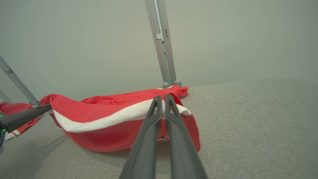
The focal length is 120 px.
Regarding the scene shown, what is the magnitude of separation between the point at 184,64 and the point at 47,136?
0.580 metres

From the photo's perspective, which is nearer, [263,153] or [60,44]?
[263,153]

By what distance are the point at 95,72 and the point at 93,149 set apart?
1.910 feet

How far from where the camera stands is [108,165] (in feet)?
0.658

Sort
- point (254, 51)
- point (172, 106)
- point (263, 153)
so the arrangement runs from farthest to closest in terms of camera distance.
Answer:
point (254, 51) → point (263, 153) → point (172, 106)

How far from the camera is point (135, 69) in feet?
2.170

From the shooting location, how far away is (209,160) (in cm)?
17.9

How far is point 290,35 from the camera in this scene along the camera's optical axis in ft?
1.622

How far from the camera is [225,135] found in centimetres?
20.7

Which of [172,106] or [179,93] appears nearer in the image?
[172,106]

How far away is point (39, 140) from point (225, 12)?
0.741 meters

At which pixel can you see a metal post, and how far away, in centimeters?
(162, 42), 58.1 centimeters

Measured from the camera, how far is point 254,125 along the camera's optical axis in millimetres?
212

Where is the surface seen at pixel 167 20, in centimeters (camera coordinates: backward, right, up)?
(-52.8, 3.6, 29.7)

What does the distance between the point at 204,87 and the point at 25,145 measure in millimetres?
495

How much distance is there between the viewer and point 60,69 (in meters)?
0.709

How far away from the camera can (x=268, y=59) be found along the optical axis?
1.830 feet

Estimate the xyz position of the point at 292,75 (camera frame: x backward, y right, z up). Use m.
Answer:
(-0.583, 0.666, 0.067)
